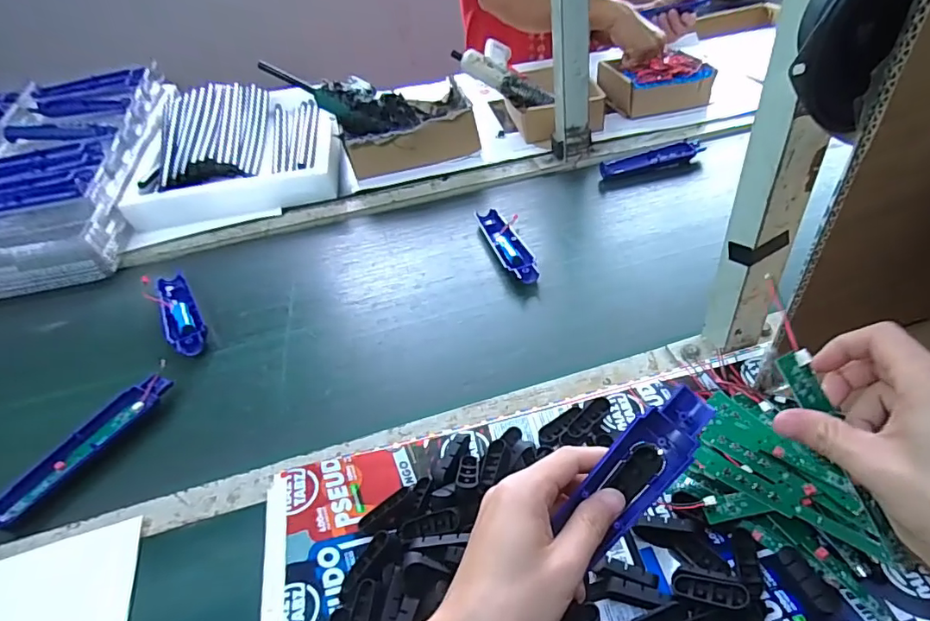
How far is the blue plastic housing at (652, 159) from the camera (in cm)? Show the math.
Edges: (599, 172), (704, 148)
Physical span ≈ 16.9 cm
Span in pixels = √((704 − 599)² + (172 − 148)²) = 108 px
Focal length ≈ 520 px
Distance = focal length × physical span / span in pixels = 520 × 16.9 / 108 = 81.4 cm
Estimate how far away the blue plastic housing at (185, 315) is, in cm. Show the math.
Edges: (162, 277), (194, 357)
Physical span ≈ 10.1 cm
Span in pixels = √((194 − 162)² + (357 − 277)²) = 86 px
Distance = focal length × physical span / span in pixels = 520 × 10.1 / 86 = 61.1 cm
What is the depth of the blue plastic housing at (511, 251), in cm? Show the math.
Edges: (484, 213), (533, 284)
Physical span ≈ 11.1 cm
Span in pixels = √((533 − 484)² + (284 − 213)²) = 86 px
Distance = focal length × physical span / span in pixels = 520 × 11.1 / 86 = 67.1 cm
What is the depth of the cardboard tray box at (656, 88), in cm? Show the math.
Edges: (600, 87), (716, 69)
Physical span ≈ 21.2 cm
Span in pixels = √((716 − 600)² + (87 − 69)²) = 117 px
Distance = focal length × physical span / span in pixels = 520 × 21.2 / 117 = 94.2 cm
